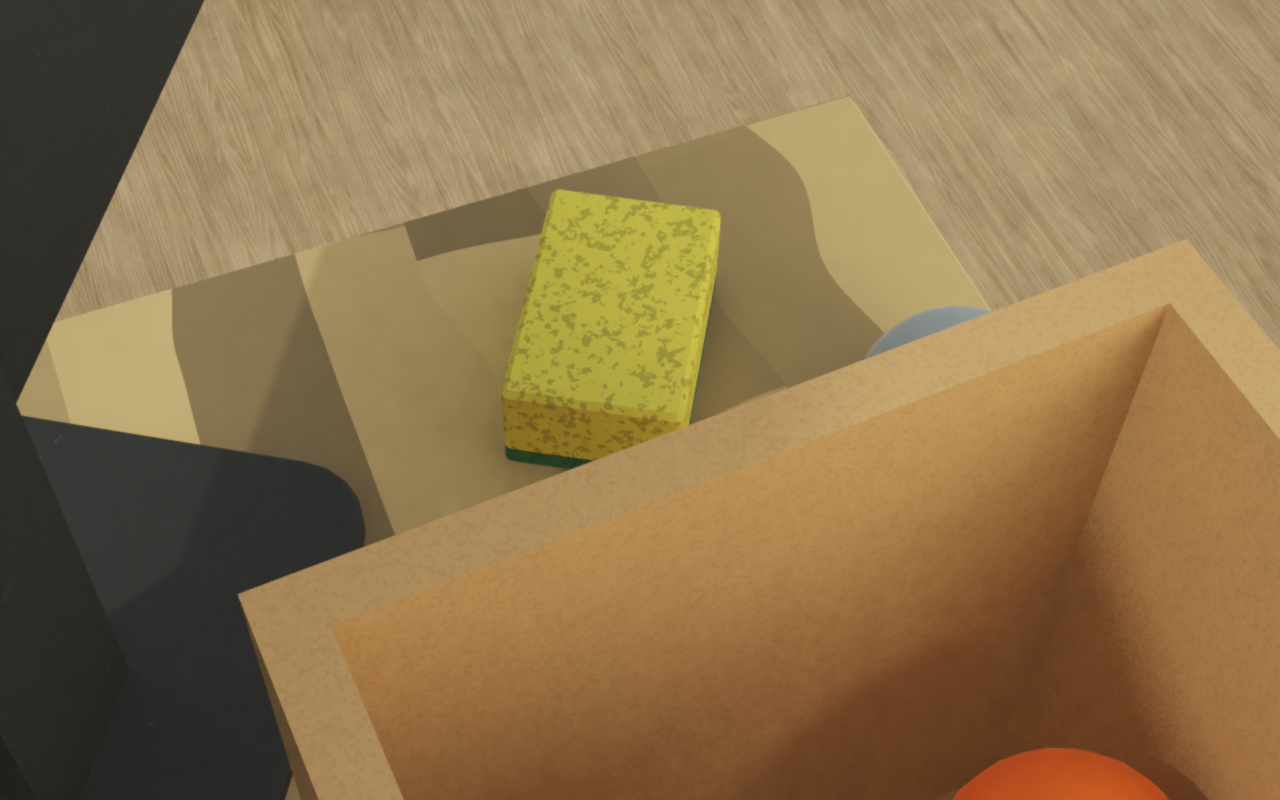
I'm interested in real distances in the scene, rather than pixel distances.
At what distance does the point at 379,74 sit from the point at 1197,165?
31.56 inches

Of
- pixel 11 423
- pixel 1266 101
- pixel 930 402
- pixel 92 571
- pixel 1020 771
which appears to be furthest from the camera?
pixel 1266 101

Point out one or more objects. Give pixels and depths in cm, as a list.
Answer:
- sponge [609, 328]: 60.1 cm

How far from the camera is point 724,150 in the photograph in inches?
27.50

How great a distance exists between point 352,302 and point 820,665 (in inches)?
10.87

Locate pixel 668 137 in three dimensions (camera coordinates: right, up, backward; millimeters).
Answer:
(28, 254, -1832)

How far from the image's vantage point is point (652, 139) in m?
1.830

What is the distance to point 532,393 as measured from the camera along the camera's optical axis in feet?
1.921

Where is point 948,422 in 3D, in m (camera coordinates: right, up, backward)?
(0.060, -0.004, -0.372)

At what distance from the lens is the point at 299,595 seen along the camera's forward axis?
33.2 centimetres

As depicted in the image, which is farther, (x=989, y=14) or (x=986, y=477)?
(x=989, y=14)

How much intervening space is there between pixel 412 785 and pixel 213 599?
200mm

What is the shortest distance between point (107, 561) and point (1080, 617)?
0.968 ft

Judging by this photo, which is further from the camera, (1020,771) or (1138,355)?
(1020,771)

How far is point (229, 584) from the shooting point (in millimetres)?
575

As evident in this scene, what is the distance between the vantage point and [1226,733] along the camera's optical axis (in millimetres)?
412

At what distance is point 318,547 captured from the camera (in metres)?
0.583

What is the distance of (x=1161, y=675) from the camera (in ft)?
1.412
